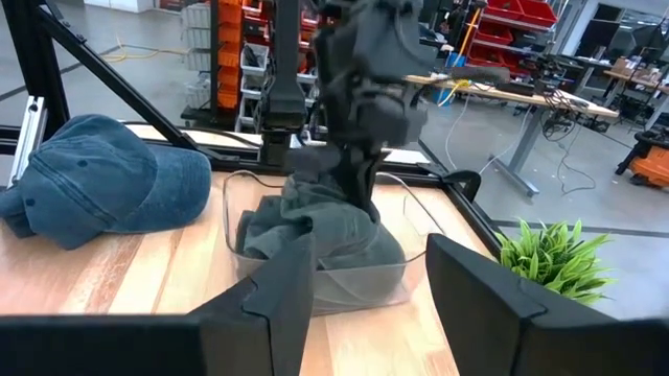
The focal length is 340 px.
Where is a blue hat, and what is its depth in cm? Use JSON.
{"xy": [106, 183], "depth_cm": 41.4}
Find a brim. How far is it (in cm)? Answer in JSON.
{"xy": [172, 205], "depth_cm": 47.2}
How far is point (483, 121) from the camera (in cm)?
421.3
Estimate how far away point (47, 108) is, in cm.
52.7
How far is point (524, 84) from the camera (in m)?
2.45
